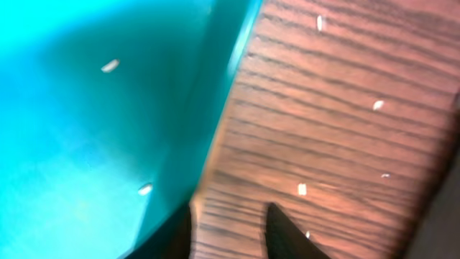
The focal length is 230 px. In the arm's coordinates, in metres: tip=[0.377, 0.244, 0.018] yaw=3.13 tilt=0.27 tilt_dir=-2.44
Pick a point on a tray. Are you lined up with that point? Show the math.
Tray: pixel (169, 155)
Spot straight below the gripper: (218, 188)
Error right in the picture ~ -0.022 m
Error up in the picture ~ 0.019 m
Picture right, in the arm's axes = (cos(yaw), sin(yaw)) = (cos(3.13), sin(3.13)) = (-1.000, 0.012)
Picture up, in the arm's axes = (-sin(yaw), cos(yaw)) = (-0.012, -1.000)
Move = error right * picture right + error up * picture up = -0.022 * (-1.000, 0.012) + 0.019 * (-0.012, -1.000) = (0.022, -0.019) m
New position = tip + move = (0.377, 0.244) + (0.022, -0.019) = (0.399, 0.225) m
Length of the move = sqrt(0.022**2 + (-0.019)**2) = 0.029 m
Lined up (within 0.02 m)? 0.029 >= 0.02, so no
